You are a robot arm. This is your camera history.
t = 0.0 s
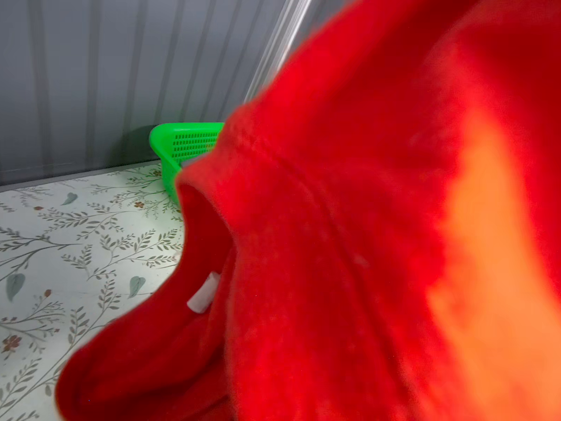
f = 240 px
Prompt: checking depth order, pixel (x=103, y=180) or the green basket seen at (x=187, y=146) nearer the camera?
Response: pixel (x=103, y=180)

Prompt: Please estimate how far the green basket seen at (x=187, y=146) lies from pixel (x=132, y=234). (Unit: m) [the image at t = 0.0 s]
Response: 0.200

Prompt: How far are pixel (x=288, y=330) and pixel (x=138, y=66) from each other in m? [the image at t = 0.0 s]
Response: 0.441

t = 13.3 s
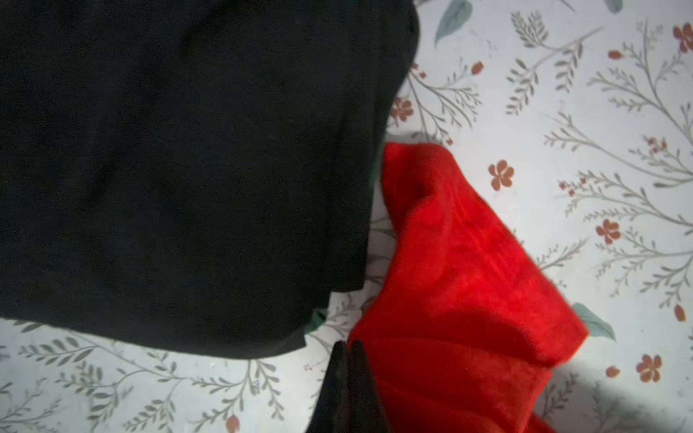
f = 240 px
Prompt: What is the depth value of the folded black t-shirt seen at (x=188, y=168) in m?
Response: 0.097

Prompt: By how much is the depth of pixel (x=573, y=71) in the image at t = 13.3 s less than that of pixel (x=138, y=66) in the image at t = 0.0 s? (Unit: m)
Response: 0.213

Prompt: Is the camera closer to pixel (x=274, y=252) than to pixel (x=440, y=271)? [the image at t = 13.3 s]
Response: Yes.

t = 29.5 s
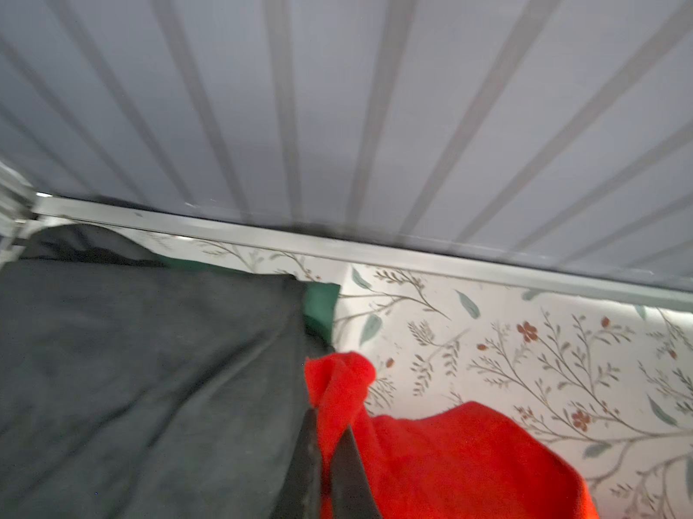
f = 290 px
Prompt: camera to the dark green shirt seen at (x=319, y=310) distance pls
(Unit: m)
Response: 0.242

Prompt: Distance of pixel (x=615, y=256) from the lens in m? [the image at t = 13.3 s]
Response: 0.149

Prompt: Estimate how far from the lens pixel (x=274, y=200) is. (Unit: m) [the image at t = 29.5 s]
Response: 0.279

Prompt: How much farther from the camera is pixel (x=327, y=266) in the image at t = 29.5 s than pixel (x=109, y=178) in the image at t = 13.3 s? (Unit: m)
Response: 0.197

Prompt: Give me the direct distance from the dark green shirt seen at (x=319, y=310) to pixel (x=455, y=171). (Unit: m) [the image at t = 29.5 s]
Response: 0.143

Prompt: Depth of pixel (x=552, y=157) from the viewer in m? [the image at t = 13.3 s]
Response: 0.149

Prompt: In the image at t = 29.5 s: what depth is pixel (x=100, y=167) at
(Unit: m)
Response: 0.257

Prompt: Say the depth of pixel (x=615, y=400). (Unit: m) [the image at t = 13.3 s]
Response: 0.147

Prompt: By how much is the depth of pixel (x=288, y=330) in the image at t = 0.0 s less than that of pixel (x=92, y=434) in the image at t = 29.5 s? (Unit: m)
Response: 0.104

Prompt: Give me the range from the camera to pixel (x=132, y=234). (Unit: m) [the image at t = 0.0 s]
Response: 0.361

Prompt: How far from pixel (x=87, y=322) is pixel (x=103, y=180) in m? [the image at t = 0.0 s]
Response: 0.227

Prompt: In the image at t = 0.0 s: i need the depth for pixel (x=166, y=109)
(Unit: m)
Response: 0.456

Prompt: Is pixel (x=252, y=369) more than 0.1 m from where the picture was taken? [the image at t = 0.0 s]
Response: No.

